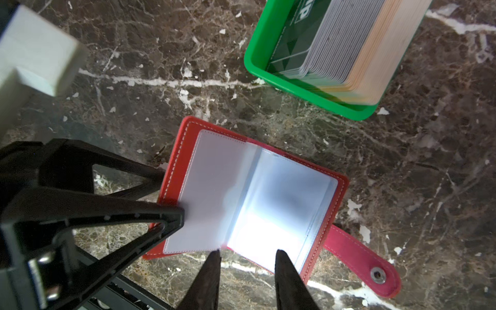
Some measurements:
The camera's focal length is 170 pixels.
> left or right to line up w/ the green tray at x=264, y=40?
right
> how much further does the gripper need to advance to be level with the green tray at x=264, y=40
9.5 cm
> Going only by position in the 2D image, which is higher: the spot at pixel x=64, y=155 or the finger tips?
the spot at pixel x=64, y=155
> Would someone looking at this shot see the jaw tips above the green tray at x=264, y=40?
no
